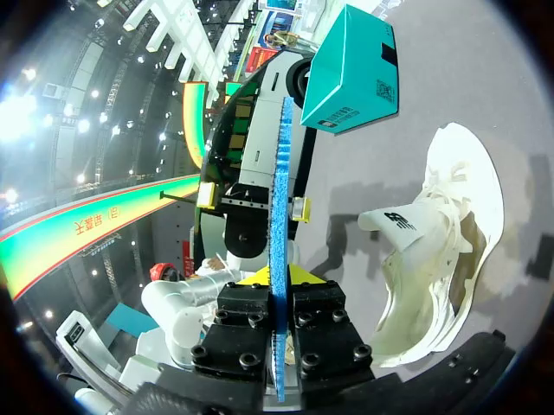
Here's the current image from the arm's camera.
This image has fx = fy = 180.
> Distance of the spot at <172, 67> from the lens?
4237 mm or so.
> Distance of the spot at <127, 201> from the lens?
4228 mm or so.
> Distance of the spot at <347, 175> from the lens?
512 mm or so.
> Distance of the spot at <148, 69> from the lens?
3725 mm or so.
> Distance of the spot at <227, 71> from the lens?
4980 mm or so.
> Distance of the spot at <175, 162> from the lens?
4842 mm or so.
